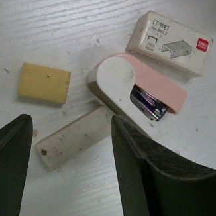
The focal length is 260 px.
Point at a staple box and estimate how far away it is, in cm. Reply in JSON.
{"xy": [170, 43], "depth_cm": 18.2}
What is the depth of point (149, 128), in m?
0.175
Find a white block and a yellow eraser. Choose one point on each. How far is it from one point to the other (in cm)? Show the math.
White block: pixel (75, 138), depth ≈ 18.0 cm
Yellow eraser: pixel (44, 82), depth ≈ 17.2 cm
Gap across the image ≈ 4.3 cm
Depth gap = 18.0 - 17.2 = 0.8 cm
Total distance = √(gap across the image² + depth gap²) = √(4.3² + 0.8²) = 4.4 cm
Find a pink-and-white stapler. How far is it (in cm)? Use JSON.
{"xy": [136, 88], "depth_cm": 18.4}
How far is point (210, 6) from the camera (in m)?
0.205
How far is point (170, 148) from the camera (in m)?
0.197
